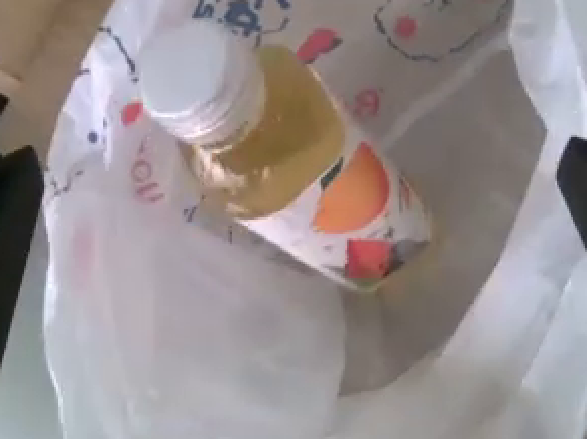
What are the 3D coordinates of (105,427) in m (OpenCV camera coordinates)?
(-0.085, 0.094, 0.294)

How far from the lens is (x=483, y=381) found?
0.260 meters

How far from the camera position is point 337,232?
0.301 m

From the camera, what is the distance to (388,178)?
0.310 meters

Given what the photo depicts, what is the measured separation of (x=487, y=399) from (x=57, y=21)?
0.546 meters

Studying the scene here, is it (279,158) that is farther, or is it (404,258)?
(404,258)

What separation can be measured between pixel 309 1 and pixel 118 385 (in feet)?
0.690

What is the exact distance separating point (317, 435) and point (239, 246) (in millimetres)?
115

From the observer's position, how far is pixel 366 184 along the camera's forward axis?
0.963ft

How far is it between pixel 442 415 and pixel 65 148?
0.637 feet

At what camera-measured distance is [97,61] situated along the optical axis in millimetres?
270

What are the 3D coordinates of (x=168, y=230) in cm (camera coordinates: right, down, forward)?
(-6.6, 0.6, 34.1)

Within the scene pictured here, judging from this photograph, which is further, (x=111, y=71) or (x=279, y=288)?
(x=279, y=288)

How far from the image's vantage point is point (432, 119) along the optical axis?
36.6 centimetres

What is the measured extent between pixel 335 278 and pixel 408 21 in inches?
6.01

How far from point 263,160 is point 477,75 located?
0.502 feet

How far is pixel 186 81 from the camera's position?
0.236 meters

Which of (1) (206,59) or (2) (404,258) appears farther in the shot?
(2) (404,258)

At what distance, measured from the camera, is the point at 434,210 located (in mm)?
346

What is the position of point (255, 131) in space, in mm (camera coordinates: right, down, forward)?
(-15, -34, 255)

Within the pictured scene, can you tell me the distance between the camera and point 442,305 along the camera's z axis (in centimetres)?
32.6
